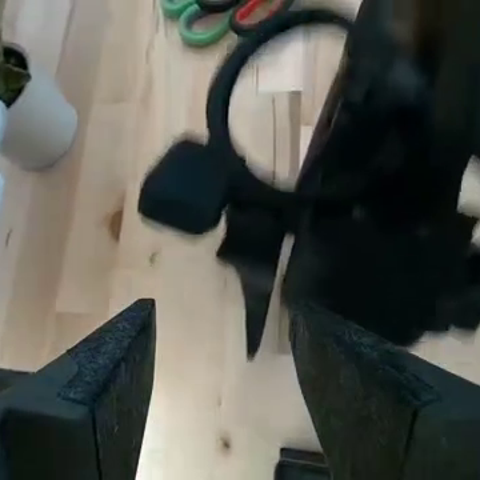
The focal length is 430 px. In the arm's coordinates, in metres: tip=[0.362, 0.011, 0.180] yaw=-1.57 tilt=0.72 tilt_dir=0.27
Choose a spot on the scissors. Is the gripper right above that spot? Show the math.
Scissors: pixel (227, 24)
Spot straight below the gripper: (269, 366)
Gap right in the image ≈ -0.015 m
Gap up in the image ≈ 0.270 m
Image right, in the arm's axes = (cos(yaw), sin(yaw)) = (cos(-1.57), sin(-1.57)) = (0.001, -1.000)
Image up, in the arm's axes = (-sin(yaw), cos(yaw)) = (1.000, 0.001)
Move = gap right · image right + gap up · image up = -0.015 · (0.001, -1.000) + 0.270 · (1.000, 0.001) = (0.270, 0.015) m
Goal = tip + move = (0.362, 0.011) + (0.270, 0.015) = (0.632, 0.026) m
Distance to move = √(0.270² + 0.015²) = 0.270 m
Lined up (within 0.02 m)? 0.270 ≥ 0.02, so no
